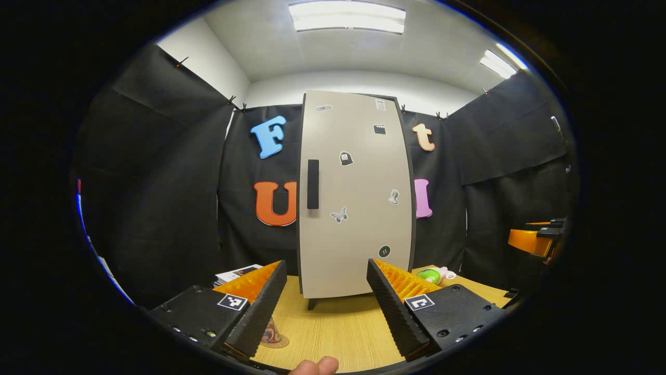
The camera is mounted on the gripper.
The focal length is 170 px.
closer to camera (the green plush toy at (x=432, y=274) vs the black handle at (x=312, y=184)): the black handle
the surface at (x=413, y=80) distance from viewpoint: 145.5 cm
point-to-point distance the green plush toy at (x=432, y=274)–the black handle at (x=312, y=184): 61.0 cm
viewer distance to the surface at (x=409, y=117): 111.1 cm
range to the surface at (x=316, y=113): 47.3 cm
